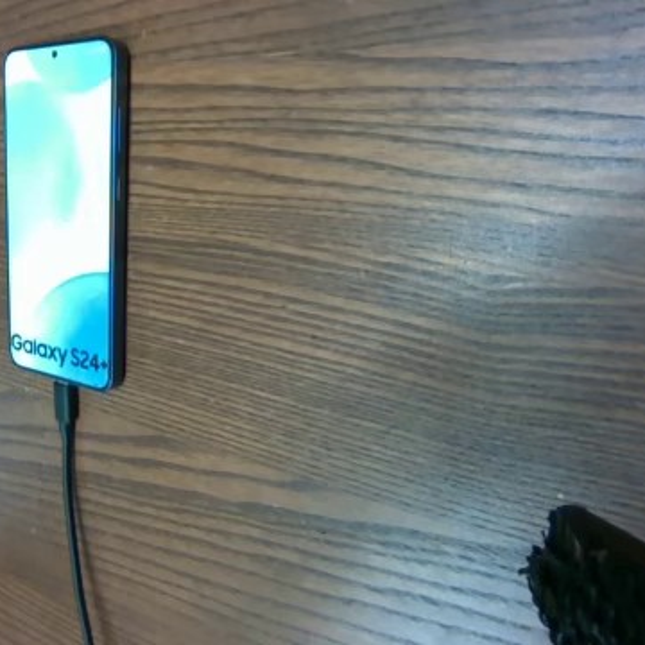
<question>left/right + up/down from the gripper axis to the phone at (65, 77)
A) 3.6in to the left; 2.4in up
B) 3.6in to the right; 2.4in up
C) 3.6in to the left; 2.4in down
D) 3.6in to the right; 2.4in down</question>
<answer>A) 3.6in to the left; 2.4in up</answer>
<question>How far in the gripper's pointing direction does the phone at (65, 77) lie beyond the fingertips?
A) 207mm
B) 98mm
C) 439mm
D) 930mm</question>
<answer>A) 207mm</answer>
